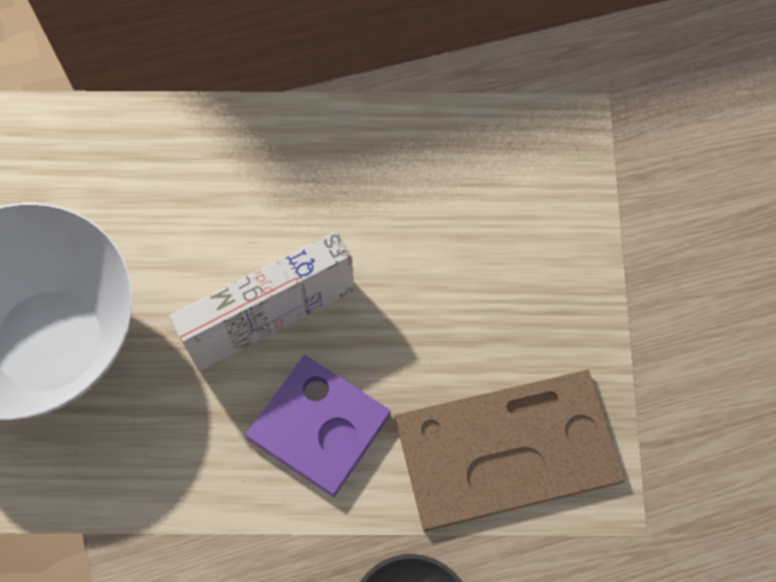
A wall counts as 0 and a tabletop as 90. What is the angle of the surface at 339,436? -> 90°
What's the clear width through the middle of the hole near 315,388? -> 0.02 m
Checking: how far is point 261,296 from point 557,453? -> 0.23 m
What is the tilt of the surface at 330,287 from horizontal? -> 90°
